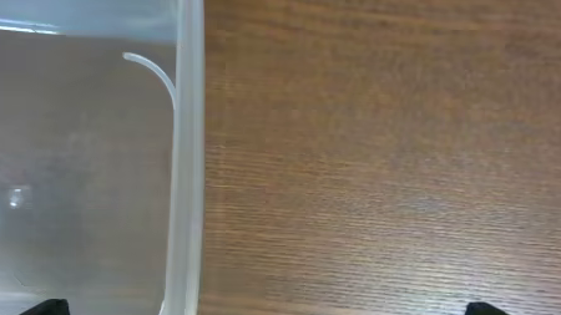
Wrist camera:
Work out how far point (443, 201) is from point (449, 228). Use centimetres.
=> 1.5 centimetres
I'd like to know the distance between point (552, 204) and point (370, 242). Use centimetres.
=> 9.4 centimetres
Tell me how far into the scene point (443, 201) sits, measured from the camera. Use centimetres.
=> 20.4 centimetres
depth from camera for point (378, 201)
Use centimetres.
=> 20.2 centimetres
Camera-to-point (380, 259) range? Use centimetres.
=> 20.4 centimetres
